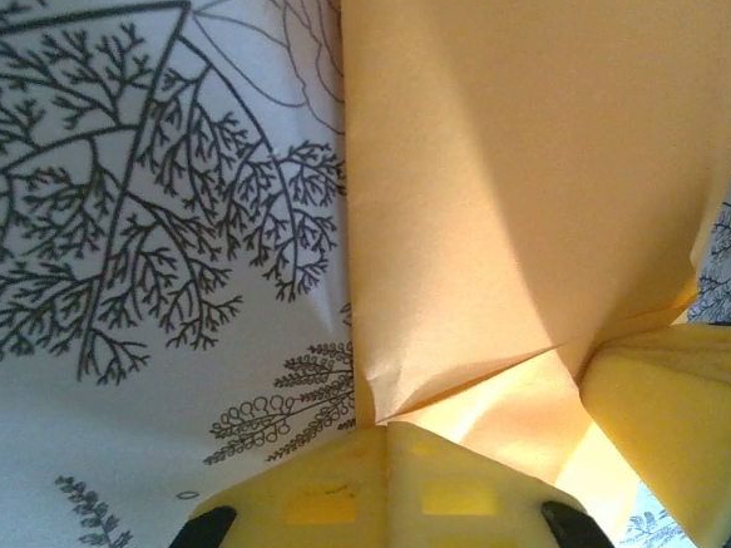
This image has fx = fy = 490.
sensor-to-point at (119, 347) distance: 7 centimetres
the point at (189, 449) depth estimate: 8 centimetres
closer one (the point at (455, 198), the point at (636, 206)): the point at (455, 198)
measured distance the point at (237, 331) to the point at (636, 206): 8 centimetres
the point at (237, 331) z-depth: 7 centimetres
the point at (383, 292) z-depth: 8 centimetres
